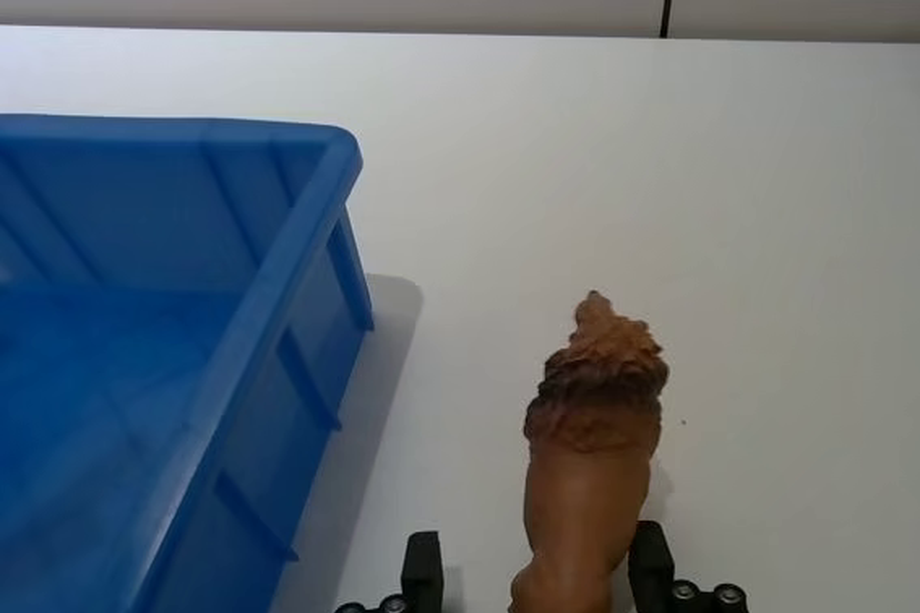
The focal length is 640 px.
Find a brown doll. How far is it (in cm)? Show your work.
Location: (594, 462)
Endpoints: (525, 476), (644, 502)
Size in pixels = sqrt((644 - 525)^2 + (502 - 476)^2) = 122 px
Real size ≈ 3.0 cm
Distance = focal length * real size / size in pixels = 640 * 3.0 / 122 = 15.7 cm
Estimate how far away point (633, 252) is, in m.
0.272
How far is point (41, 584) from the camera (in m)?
0.191
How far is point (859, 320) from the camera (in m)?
0.243
